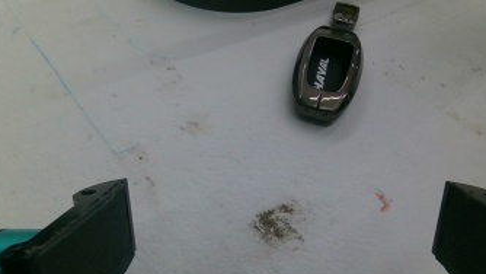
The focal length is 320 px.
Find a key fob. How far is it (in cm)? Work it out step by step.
Location: (329, 60)
Edges: (298, 54), (360, 69)
Size in pixels = √((360 - 298)² + (69 - 54)²) = 64 px
Real size ≈ 4.0 cm
Depth = focal length × real size / size in pixels = 320 × 4.0 / 64 = 20.0 cm
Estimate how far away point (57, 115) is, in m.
0.18
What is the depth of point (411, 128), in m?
0.19
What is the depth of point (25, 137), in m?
0.17
